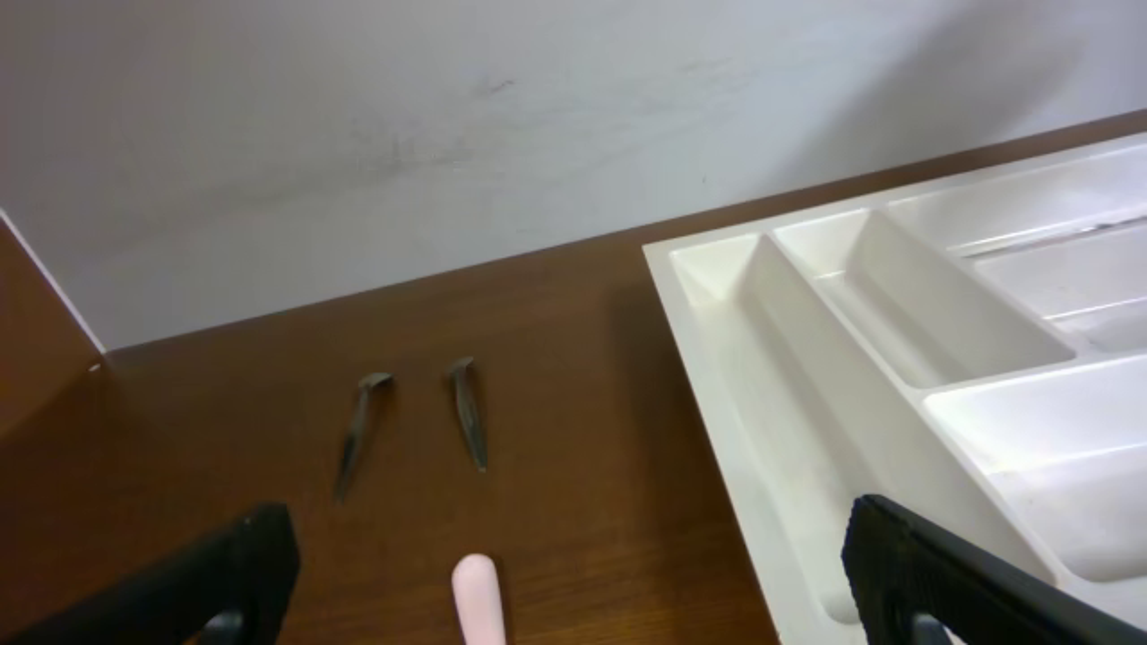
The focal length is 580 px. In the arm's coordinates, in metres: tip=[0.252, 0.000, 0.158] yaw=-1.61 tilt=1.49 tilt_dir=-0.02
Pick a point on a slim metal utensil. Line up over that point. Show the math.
Slim metal utensil: at (380, 377)
Going straight down, the gripper lands: below the image
Gap right in the image ≈ -0.200 m
Gap up in the image ≈ 0.316 m
Image right, in the arm's axes = (cos(yaw), sin(yaw)) = (cos(-1.61), sin(-1.61)) = (-0.039, -0.999)
Image up, in the arm's axes = (-sin(yaw), cos(yaw)) = (0.999, -0.039)
Move = gap right × image right + gap up × image up = -0.200 × (-0.039, -0.999) + 0.316 × (0.999, -0.039) = (0.323, 0.187) m
Target = tip + move = (0.252, 0.000) + (0.323, 0.187) = (0.575, 0.187) m
Distance to move = √(0.323² + 0.187²) = 0.373 m
Lined up to begin with (within 0.02 m)? 0.373 ≥ 0.02, so no
